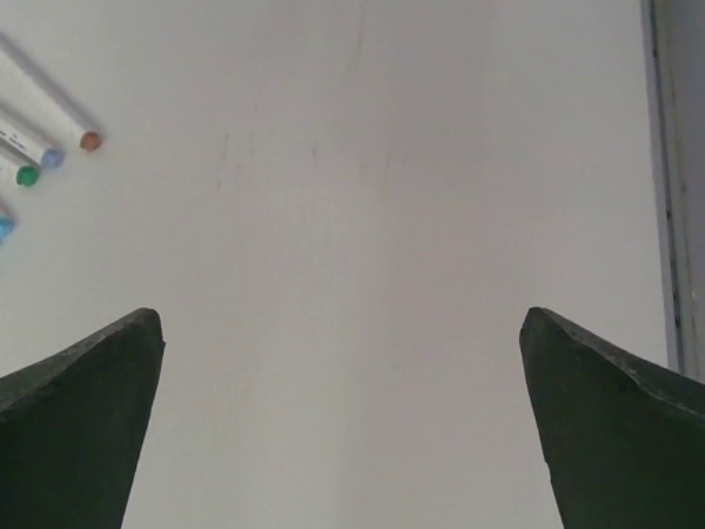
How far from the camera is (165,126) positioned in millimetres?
365

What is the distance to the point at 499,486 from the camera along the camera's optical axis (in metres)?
0.35

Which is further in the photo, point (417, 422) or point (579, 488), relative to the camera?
point (417, 422)

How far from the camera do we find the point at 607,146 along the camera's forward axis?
0.42 meters

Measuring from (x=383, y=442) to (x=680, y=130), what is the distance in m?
0.35

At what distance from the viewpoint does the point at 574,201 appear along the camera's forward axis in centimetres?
40.7

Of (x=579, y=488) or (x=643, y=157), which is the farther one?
(x=643, y=157)

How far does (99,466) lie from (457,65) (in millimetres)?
371

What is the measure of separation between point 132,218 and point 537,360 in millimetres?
277

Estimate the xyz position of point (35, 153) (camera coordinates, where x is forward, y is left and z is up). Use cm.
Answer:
(33.8, 18.3, 6.4)

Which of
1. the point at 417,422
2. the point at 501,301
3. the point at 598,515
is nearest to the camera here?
the point at 598,515

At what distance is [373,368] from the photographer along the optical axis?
1.167 feet

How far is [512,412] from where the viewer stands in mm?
366

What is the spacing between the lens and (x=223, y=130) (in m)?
0.37

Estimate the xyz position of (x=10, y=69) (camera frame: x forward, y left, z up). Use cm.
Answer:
(35.0, 20.6, 11.7)

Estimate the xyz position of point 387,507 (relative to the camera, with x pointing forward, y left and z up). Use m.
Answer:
(0.340, -0.020, -0.138)

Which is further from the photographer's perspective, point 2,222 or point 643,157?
point 643,157

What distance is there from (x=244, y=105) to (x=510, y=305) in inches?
8.37

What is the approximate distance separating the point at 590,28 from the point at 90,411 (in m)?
0.46

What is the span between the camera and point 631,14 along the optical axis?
454mm

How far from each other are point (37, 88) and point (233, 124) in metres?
0.12

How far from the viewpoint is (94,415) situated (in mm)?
108

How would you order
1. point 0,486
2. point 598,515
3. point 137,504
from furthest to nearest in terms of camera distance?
point 137,504, point 598,515, point 0,486
